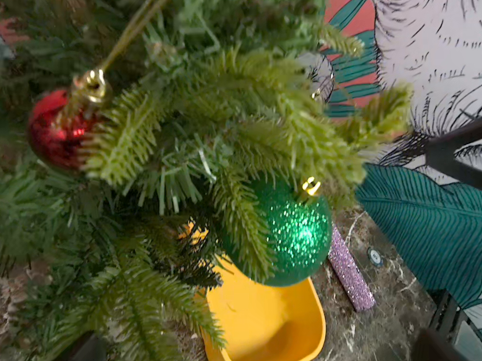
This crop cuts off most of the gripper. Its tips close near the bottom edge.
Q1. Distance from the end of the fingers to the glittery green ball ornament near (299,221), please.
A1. 6.0cm

